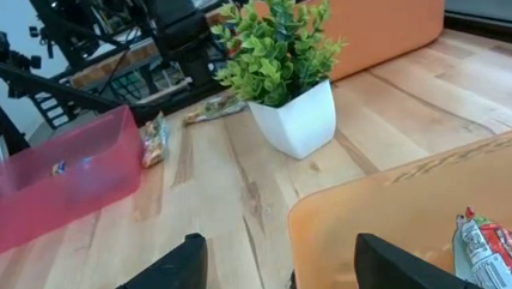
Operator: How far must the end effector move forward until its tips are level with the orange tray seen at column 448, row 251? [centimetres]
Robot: 12.0 cm
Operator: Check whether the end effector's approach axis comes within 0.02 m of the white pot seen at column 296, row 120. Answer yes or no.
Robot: no
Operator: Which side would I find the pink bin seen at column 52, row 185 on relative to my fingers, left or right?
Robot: left
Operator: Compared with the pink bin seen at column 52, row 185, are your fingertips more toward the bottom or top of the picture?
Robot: bottom
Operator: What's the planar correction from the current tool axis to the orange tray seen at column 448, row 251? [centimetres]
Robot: 11.3 cm right / 6.9 cm down
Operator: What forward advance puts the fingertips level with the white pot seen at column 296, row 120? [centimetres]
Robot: 28.4 cm
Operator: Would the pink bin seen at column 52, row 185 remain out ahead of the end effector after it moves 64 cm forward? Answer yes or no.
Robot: no
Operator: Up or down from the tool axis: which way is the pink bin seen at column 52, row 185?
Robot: down
